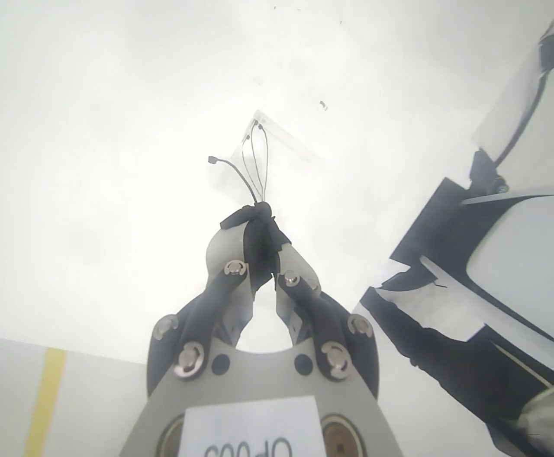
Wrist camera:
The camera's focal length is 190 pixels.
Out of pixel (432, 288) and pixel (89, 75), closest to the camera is pixel (89, 75).
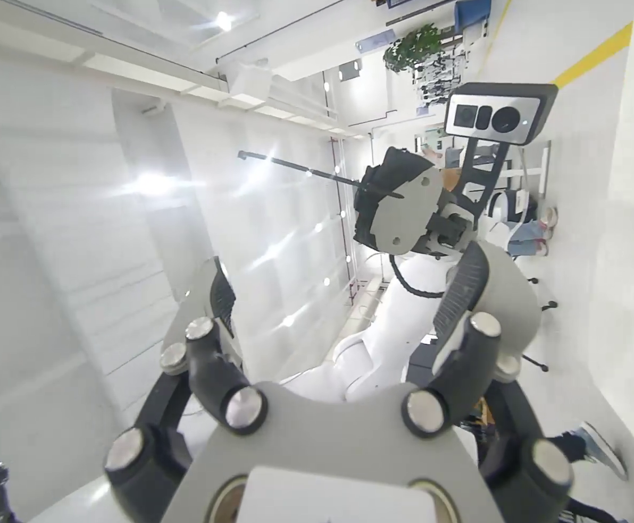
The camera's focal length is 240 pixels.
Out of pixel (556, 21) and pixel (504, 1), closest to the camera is pixel (556, 21).
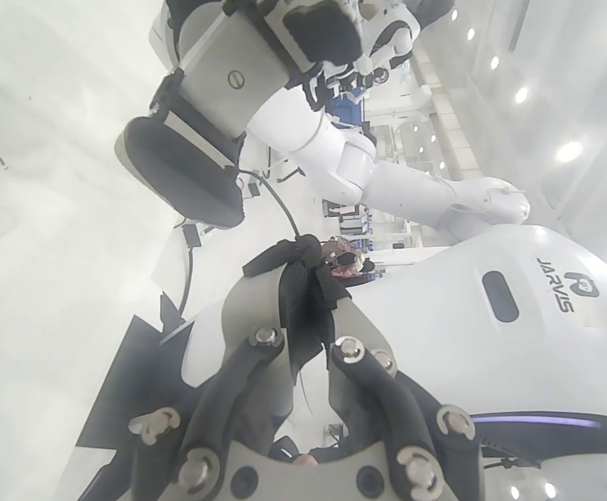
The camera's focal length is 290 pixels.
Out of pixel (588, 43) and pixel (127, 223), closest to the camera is pixel (127, 223).
